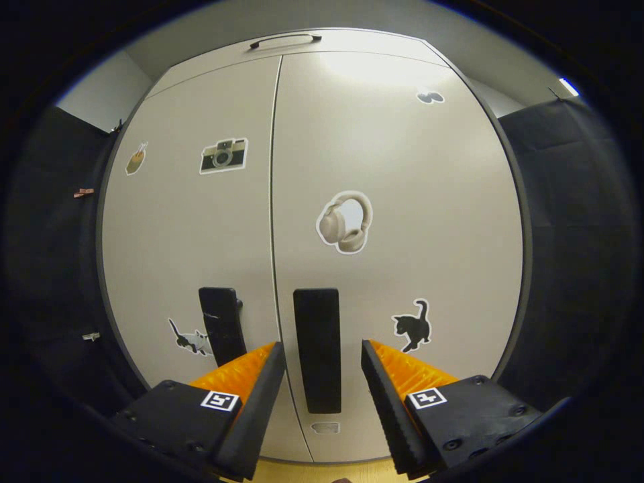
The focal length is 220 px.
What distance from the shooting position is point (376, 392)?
3.04 inches

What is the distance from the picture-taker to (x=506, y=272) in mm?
177

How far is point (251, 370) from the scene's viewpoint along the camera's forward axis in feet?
0.300

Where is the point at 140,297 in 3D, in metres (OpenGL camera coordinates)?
(-0.255, -0.087, -0.212)

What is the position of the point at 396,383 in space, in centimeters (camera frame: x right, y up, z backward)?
(3.3, -7.1, -7.2)

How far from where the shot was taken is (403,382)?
7.2 cm

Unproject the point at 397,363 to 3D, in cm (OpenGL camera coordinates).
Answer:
(4.0, -7.3, -9.1)

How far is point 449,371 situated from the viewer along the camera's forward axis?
17.8 cm

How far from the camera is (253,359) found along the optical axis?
10.6 centimetres

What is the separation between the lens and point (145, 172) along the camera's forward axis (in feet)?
0.722

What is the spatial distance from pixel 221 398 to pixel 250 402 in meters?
0.012

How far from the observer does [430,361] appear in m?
0.181

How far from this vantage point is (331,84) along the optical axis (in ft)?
0.679
